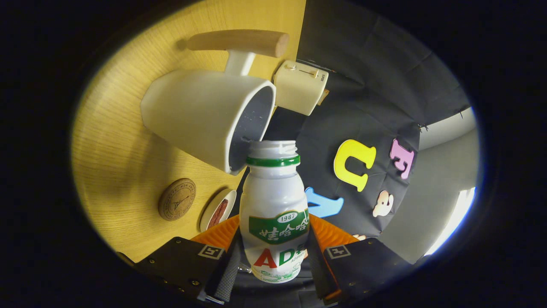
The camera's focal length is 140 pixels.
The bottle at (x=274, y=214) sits 8.5 cm from the camera.
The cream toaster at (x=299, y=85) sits 41.8 cm from the camera.
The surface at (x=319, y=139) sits 86.7 cm from the camera.
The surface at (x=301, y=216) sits 9.3 cm from the camera.
